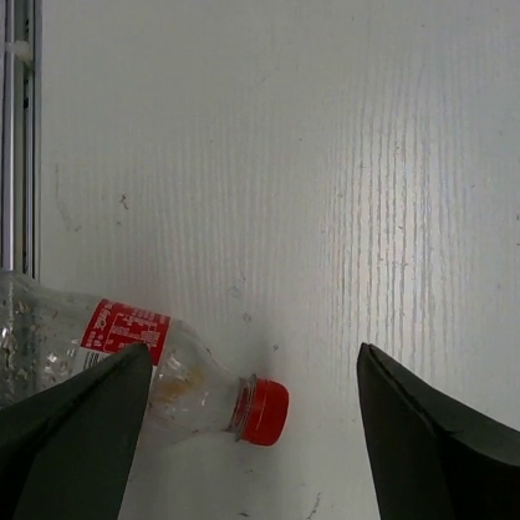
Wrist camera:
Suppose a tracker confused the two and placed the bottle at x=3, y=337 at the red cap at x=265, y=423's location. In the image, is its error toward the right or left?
Right

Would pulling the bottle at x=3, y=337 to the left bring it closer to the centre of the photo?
No

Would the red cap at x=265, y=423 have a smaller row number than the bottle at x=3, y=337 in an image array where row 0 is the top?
No

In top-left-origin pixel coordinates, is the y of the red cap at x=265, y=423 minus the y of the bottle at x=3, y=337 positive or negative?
Positive

